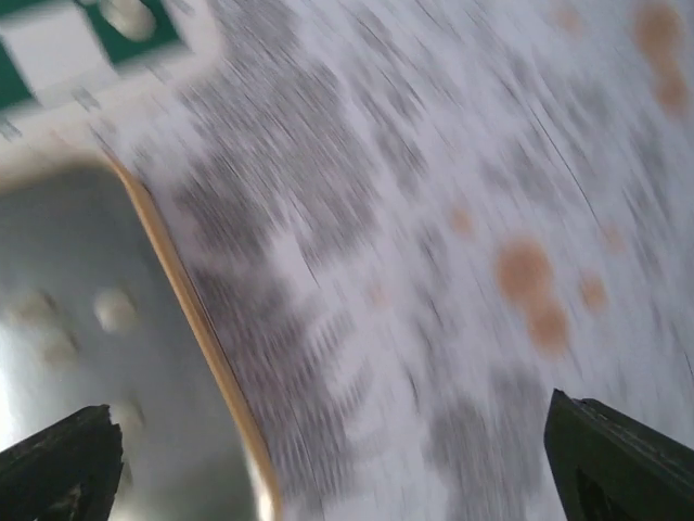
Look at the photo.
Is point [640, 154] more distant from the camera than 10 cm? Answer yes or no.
yes
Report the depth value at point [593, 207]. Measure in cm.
30 cm
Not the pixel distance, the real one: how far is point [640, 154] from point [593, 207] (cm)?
5 cm
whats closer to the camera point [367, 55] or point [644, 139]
point [367, 55]
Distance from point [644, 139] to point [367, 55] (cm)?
19 cm
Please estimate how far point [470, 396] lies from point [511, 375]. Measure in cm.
3 cm
